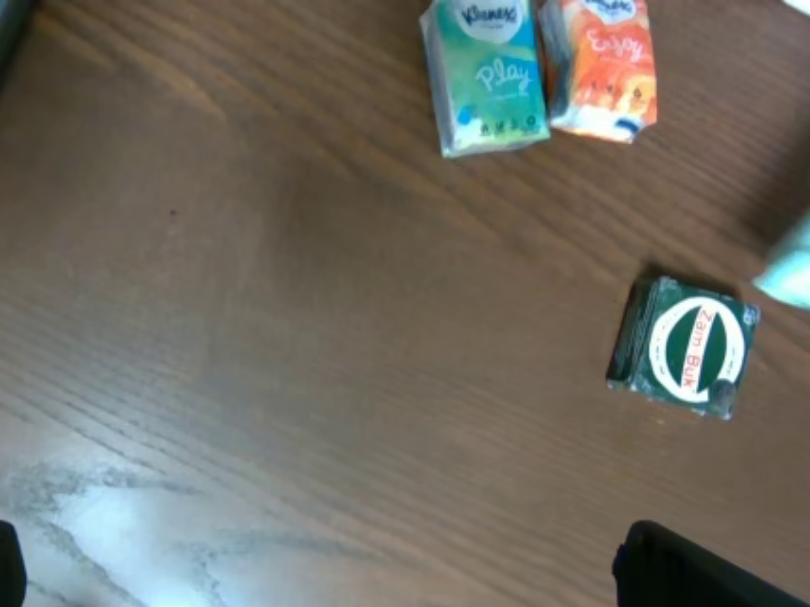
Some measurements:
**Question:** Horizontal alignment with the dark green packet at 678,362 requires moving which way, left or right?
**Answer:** right

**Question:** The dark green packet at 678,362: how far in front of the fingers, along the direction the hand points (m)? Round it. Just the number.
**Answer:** 0.22

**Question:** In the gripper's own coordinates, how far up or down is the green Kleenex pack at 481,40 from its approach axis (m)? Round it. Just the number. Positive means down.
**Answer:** -0.07

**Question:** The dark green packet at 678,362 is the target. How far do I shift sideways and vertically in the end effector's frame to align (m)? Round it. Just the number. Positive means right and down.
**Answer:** (0.19, 0.08)

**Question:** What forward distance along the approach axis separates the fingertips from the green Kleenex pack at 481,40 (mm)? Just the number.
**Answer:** 263

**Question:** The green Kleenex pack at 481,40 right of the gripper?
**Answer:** Yep.

